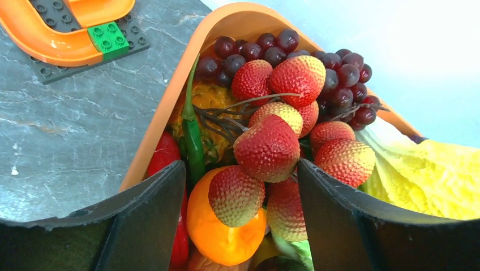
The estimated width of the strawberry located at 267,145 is 4 centimetres.
